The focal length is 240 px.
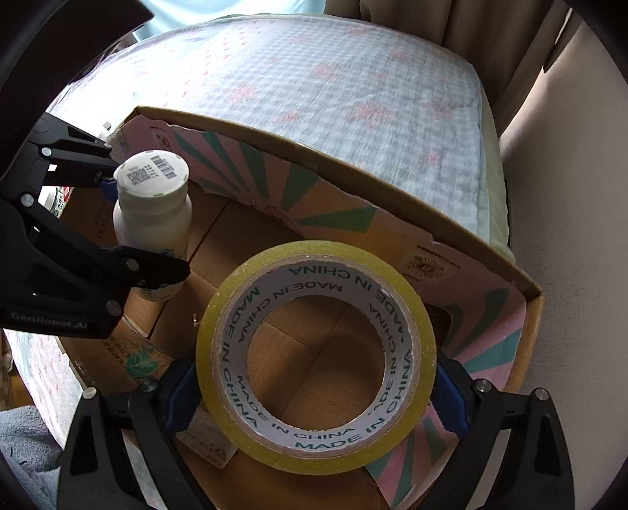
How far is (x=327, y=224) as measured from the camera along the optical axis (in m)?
0.142

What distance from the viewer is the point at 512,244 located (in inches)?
14.60

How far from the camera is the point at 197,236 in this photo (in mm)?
196

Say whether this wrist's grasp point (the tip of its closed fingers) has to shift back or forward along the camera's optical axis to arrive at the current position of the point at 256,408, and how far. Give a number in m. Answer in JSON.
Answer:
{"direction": "back", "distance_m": 0.041}

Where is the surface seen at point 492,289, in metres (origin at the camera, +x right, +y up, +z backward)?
(0.095, -0.011, -0.103)

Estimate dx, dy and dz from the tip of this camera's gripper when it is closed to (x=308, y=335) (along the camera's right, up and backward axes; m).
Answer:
(-0.005, -0.013, -0.046)

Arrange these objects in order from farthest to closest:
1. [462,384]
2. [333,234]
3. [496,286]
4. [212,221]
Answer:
1. [212,221]
2. [333,234]
3. [496,286]
4. [462,384]

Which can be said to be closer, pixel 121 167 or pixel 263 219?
pixel 121 167

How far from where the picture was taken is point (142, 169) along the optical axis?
8.7 cm

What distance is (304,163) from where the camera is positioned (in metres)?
0.106

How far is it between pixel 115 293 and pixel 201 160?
4.79 inches

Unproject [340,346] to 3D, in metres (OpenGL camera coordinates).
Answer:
(0.020, -0.058, -0.172)

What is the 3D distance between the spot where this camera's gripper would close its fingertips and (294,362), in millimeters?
55

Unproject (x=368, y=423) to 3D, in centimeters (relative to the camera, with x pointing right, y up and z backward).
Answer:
(2.2, -6.3, -8.2)

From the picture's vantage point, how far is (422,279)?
0.137 m

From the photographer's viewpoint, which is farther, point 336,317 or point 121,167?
point 336,317

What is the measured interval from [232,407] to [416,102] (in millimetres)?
360

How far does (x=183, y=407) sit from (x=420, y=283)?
0.145 metres

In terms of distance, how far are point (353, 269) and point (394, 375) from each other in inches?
2.04

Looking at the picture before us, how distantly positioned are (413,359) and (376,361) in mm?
91

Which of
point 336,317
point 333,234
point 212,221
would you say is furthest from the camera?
point 212,221

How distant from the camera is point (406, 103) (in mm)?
240

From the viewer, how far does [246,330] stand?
103mm

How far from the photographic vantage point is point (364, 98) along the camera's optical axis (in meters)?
0.240

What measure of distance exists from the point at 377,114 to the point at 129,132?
0.850 ft

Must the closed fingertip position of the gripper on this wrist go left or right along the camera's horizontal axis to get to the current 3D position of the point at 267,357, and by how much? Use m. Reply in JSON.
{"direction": "left", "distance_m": 0.036}

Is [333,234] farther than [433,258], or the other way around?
[333,234]
